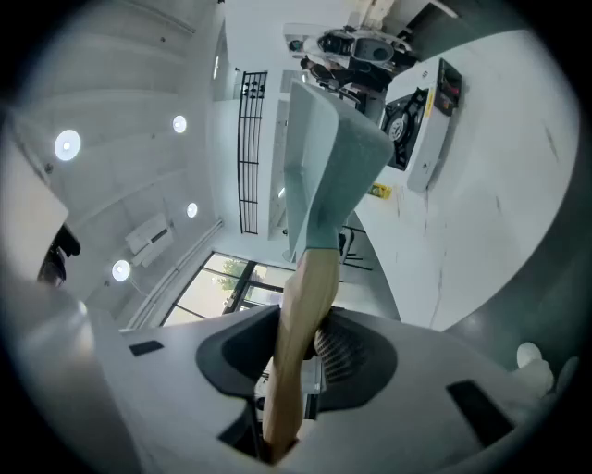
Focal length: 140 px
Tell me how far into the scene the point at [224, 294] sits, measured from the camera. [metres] 4.04 m
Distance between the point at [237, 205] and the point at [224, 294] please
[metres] 3.46 m
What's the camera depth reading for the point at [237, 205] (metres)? 5.39 m
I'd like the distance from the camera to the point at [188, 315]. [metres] 3.18 m
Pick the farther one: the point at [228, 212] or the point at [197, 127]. the point at [228, 212]
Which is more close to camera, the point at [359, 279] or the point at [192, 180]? the point at [359, 279]
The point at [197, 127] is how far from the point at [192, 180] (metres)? 1.90 m
